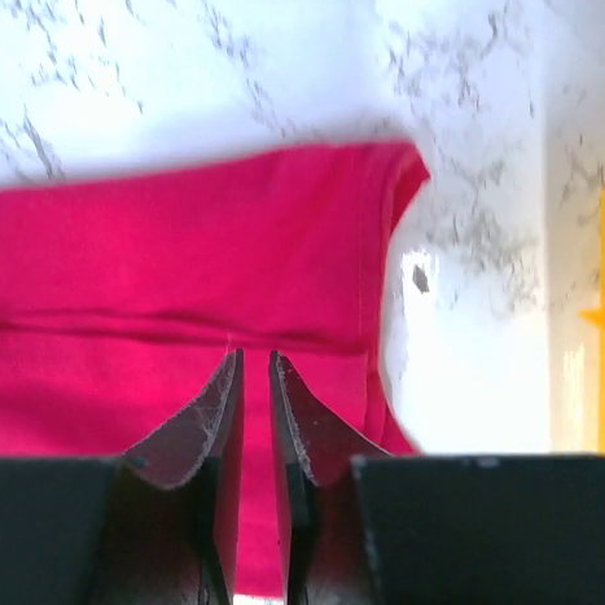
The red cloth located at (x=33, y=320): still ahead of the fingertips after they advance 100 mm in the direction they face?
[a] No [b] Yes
[a]
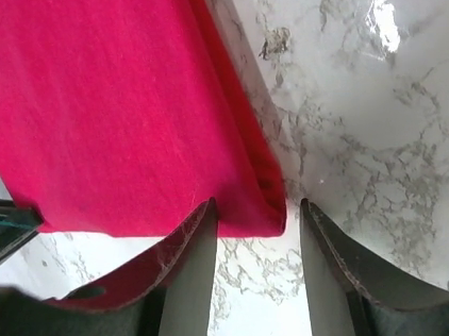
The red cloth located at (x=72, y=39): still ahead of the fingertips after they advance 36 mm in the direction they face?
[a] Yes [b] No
[a]
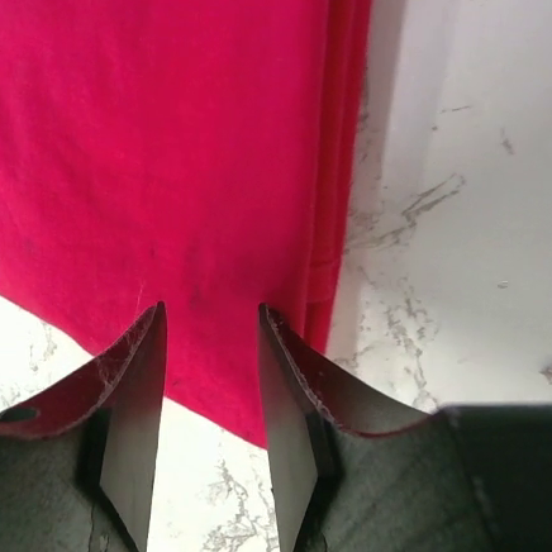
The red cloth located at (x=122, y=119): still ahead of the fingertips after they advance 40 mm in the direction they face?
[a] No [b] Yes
[b]
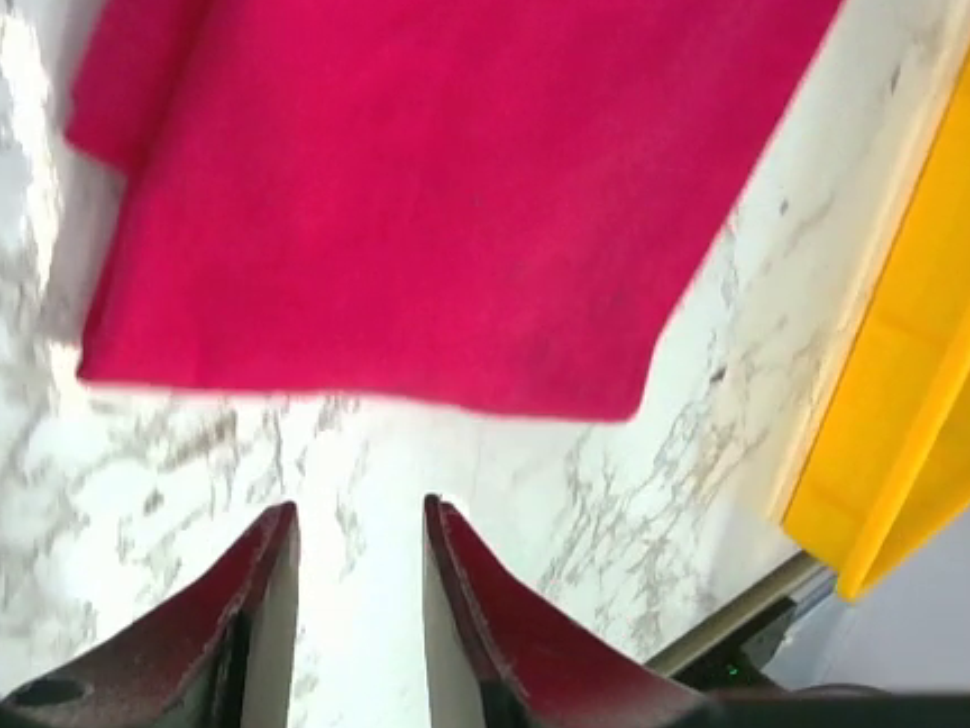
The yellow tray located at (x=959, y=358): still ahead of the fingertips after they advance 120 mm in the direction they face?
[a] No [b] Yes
[b]
